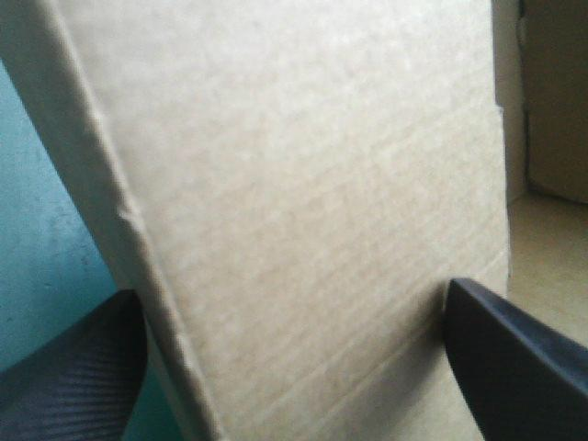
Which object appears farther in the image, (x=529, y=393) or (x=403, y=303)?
(x=403, y=303)

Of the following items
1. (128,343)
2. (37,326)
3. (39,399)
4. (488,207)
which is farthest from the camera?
(37,326)

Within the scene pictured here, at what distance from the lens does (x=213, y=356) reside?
8.4cm

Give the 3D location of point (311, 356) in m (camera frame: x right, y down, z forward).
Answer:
(0.005, 0.034, 0.098)

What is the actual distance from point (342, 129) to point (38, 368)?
7.2 cm

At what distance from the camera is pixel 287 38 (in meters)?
0.085

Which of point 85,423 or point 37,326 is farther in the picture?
point 37,326

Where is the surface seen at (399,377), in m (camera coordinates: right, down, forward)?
(0.028, 0.046, 0.118)

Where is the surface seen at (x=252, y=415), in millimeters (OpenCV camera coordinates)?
(-8, 43, 91)

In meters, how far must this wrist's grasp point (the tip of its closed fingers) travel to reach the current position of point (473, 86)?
0.078

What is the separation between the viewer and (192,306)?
8.0cm

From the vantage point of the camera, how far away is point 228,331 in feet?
0.279

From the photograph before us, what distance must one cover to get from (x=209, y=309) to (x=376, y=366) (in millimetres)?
51

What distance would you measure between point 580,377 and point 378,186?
0.051 meters

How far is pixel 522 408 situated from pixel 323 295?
0.138 feet

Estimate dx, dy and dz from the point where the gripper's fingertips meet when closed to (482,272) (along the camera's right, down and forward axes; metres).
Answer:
(0.056, -0.009, 0.017)

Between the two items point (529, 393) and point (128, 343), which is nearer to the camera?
point (529, 393)

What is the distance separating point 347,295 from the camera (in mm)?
102

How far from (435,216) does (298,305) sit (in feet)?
0.156

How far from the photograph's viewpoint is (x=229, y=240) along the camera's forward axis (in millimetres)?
83

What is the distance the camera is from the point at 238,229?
8.4 centimetres

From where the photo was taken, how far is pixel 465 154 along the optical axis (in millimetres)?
124

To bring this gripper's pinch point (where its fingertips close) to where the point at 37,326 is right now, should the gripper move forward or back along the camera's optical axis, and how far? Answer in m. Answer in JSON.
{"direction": "forward", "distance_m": 0.169}

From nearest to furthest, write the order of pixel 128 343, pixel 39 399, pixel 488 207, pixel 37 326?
pixel 39 399, pixel 128 343, pixel 488 207, pixel 37 326

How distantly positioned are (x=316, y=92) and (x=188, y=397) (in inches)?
2.53

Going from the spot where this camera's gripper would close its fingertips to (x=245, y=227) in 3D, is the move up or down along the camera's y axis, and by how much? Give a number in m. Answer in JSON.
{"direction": "up", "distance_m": 0.026}

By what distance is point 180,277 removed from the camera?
0.078 meters
